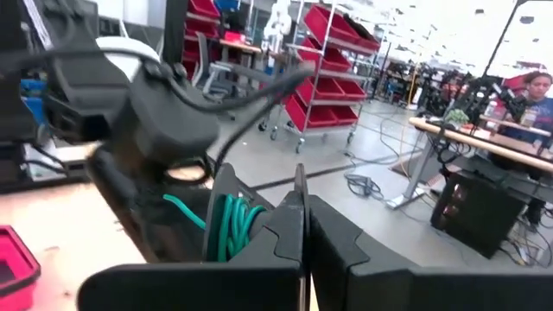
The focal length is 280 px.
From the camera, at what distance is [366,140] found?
4.249 meters

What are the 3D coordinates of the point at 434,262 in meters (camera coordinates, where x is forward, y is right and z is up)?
(1.813, 1.022, -0.689)

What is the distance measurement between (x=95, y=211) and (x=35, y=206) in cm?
9.1

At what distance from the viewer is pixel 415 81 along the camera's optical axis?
16.977 ft

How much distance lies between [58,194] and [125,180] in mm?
392

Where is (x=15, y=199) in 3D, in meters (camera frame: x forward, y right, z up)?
(0.474, -0.449, -0.072)

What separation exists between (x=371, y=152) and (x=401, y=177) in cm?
69.7

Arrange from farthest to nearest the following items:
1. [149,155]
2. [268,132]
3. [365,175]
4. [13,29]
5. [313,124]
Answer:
[268,132] > [313,124] > [365,175] > [13,29] > [149,155]

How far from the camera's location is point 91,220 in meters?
0.463

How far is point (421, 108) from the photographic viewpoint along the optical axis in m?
5.233

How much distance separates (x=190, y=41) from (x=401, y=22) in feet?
12.039

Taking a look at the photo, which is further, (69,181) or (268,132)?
(268,132)

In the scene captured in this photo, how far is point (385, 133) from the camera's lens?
456.8 centimetres

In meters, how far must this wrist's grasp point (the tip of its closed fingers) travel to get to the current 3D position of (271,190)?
2.197

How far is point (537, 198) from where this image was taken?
1.847 m

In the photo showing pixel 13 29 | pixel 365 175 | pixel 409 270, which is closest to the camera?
pixel 409 270

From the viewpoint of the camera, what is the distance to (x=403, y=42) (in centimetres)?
501.0

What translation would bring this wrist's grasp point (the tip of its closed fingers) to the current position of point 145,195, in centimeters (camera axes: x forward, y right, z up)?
(11.9, -11.9, -1.3)

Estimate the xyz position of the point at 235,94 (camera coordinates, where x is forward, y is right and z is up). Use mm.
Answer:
(3837, -582, 853)

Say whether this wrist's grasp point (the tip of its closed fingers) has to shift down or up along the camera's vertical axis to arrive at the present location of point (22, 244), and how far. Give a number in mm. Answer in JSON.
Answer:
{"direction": "down", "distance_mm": 86}

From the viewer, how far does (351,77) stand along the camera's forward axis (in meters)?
3.364

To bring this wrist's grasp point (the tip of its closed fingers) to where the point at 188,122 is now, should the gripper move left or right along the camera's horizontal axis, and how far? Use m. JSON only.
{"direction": "left", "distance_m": 0.076}

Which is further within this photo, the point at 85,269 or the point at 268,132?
the point at 268,132

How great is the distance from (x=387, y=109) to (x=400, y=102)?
0.271m

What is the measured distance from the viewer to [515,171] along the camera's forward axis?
1961 mm

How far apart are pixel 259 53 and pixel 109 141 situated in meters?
3.626

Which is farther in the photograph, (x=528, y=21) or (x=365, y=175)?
(x=528, y=21)
